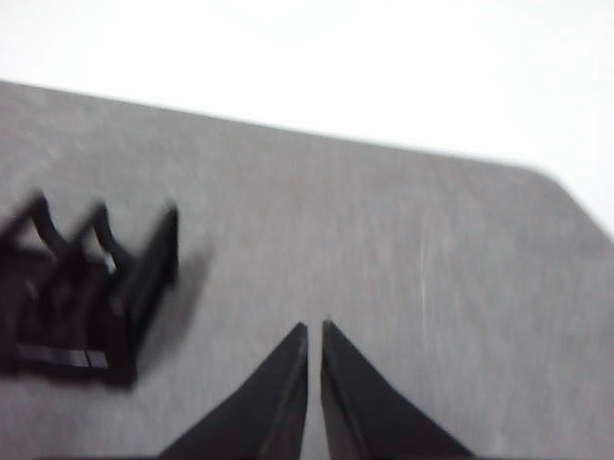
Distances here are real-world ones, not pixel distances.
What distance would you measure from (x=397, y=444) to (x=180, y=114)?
2.258 feet

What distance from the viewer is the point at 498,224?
1.839ft

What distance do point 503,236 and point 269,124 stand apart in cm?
38.6

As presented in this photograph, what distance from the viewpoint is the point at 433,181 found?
0.639 meters

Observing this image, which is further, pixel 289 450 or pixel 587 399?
pixel 587 399

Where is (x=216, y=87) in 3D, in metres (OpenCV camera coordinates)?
(-0.141, -0.223, 0.699)

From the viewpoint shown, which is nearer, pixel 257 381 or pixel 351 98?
pixel 257 381

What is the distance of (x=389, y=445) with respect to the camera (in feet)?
0.222

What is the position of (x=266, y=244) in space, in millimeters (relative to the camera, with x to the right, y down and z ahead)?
(-41, 14, 447)

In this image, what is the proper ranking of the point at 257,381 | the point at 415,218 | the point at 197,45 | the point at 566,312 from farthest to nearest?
the point at 197,45 > the point at 415,218 > the point at 566,312 > the point at 257,381

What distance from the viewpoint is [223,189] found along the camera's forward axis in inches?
20.58

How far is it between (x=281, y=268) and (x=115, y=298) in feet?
0.611

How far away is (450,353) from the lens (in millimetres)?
365

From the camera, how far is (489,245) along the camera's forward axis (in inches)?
20.29

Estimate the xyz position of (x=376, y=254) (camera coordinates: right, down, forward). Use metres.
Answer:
(0.072, 0.025, 0.464)

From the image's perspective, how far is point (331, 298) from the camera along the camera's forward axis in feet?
1.297

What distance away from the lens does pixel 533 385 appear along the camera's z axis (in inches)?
13.82

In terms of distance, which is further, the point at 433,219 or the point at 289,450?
the point at 433,219

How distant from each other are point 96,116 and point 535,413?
62.3cm

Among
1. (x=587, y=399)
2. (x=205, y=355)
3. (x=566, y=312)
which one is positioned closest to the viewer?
(x=205, y=355)

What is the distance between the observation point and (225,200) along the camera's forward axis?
501mm

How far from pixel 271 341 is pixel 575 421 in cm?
23.4

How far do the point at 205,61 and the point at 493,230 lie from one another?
47.8 centimetres
